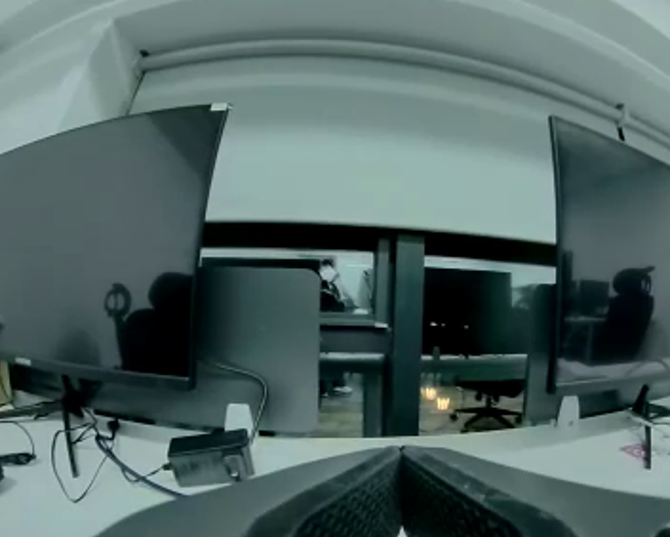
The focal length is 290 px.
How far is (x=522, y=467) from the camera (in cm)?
25.1

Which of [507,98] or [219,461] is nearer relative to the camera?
[219,461]

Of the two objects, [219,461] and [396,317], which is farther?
[396,317]

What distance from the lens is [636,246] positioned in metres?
0.261

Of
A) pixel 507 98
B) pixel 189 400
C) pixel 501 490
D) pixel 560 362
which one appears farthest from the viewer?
pixel 507 98

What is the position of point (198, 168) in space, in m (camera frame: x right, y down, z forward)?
(-0.167, -0.123, 0.344)

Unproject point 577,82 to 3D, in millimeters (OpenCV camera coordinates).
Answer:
(775, -679, 692)

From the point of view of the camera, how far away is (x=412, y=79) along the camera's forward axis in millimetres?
774

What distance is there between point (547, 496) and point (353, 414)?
2.608ft

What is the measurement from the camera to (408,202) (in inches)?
27.96

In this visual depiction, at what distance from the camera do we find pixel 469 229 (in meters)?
0.691

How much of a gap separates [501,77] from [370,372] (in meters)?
0.999

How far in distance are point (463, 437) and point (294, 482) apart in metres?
0.407

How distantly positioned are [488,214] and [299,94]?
621 millimetres

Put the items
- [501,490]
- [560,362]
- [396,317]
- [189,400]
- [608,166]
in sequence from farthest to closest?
[396,317]
[189,400]
[608,166]
[560,362]
[501,490]

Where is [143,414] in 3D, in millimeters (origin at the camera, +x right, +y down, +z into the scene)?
(-321, 221, 402)

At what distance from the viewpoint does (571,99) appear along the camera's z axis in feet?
2.369

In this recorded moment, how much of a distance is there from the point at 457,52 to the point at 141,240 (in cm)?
96.1

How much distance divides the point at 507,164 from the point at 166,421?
98.2 centimetres

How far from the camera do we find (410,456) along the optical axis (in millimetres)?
91

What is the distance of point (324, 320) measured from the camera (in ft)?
2.411

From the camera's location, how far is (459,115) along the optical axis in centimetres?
74.7

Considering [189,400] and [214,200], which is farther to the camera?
[214,200]
